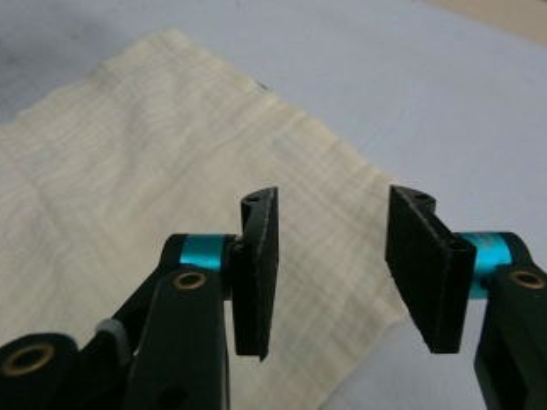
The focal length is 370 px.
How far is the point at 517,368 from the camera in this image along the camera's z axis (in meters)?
0.059

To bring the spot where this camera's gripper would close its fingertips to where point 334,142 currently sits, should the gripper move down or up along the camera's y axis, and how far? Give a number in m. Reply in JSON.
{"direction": "up", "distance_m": 0.044}

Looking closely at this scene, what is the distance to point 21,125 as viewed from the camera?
0.902 ft

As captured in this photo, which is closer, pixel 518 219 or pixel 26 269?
pixel 518 219

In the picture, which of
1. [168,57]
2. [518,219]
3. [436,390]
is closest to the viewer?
[436,390]

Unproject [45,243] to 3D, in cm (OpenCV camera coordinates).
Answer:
(-12.8, 2.2, 21.6)

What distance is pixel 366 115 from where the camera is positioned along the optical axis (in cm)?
23.3

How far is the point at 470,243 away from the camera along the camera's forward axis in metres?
0.070

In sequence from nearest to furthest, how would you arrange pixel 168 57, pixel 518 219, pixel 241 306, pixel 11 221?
1. pixel 241 306
2. pixel 518 219
3. pixel 11 221
4. pixel 168 57

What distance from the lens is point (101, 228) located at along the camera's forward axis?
216mm

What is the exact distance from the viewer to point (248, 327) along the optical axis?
75 mm

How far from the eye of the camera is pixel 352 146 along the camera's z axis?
22.1 cm

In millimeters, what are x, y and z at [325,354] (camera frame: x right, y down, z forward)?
(23, 66, 163)

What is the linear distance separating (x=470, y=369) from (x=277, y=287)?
91 millimetres

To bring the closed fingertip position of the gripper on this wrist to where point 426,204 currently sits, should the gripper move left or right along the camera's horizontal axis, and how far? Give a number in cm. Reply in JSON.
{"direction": "right", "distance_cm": 2.3}

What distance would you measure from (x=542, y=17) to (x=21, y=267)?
1.309 feet

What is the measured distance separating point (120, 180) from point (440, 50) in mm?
233

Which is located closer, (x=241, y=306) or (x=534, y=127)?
(x=241, y=306)

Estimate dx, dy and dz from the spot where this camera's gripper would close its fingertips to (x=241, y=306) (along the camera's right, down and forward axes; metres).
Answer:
(-0.022, 0.014, -0.037)

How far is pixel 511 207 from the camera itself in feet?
0.608

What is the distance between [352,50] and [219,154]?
12.7 cm

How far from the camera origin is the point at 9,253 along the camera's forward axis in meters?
0.216

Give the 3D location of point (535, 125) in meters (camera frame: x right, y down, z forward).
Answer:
(0.156, -0.047, 0.210)

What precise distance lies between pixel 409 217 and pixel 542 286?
0.106 ft

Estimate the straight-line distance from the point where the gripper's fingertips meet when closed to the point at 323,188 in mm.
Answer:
99

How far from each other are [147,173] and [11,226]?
0.084m

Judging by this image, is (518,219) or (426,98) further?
(426,98)
